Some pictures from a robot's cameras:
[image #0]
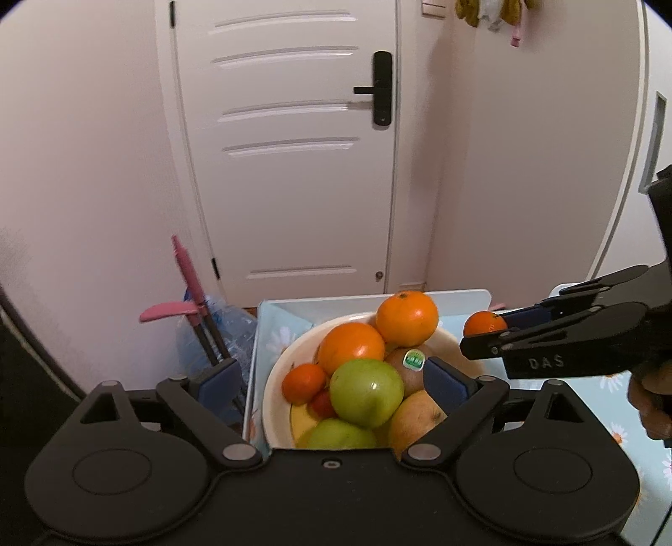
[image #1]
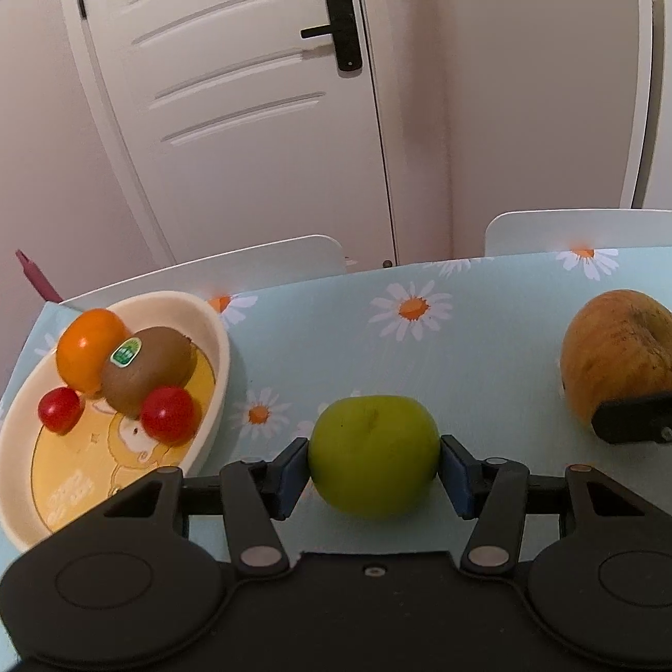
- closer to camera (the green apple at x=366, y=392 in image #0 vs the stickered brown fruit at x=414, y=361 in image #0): green apple
